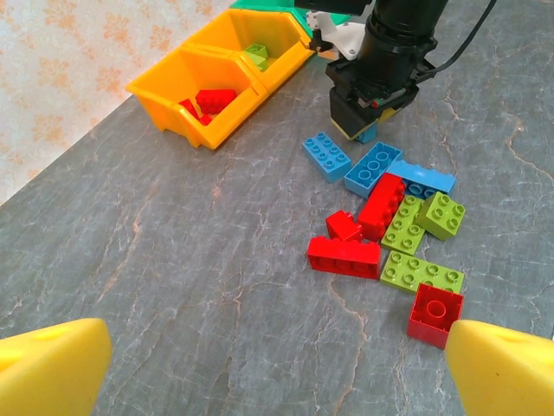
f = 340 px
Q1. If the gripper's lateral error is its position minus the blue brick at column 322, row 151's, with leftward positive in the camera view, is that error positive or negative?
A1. Positive.

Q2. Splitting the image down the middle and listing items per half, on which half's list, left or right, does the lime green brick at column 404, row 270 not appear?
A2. Left.

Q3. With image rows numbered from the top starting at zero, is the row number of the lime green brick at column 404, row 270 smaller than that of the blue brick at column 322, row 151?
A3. No.

